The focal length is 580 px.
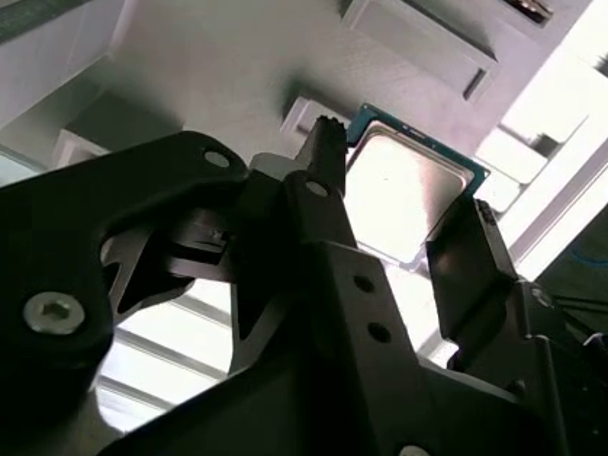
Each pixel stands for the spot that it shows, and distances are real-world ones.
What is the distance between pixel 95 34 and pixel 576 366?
177mm

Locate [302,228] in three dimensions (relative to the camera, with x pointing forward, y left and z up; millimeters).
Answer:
(99, 0, 0)

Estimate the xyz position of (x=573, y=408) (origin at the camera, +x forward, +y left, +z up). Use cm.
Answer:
(8.2, -4.0, -2.7)

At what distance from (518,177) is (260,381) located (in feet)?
0.659

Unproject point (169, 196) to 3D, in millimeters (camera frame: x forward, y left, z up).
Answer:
(97, 22, 5)

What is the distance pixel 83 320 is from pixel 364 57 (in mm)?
170

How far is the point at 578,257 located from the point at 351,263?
4.290ft

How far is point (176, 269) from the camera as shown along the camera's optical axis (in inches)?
4.27

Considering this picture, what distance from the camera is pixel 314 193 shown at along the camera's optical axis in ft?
0.369

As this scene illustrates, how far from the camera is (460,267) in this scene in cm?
13.9

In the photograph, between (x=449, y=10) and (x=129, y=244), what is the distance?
0.507 feet

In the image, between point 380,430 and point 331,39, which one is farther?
point 331,39

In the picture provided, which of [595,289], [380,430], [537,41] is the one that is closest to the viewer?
[380,430]

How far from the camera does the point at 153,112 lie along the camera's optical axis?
23.6cm

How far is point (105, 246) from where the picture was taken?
0.090 m

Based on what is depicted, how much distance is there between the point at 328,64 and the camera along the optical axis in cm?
21.8

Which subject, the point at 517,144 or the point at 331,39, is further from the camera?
the point at 517,144

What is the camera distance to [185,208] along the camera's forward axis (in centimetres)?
10.3

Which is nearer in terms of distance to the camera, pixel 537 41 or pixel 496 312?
pixel 496 312

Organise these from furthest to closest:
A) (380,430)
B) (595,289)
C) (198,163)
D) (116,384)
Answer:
(595,289), (116,384), (198,163), (380,430)

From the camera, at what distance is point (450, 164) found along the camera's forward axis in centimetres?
14.1

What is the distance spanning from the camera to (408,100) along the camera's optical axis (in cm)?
22.2

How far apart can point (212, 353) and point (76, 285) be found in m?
0.251
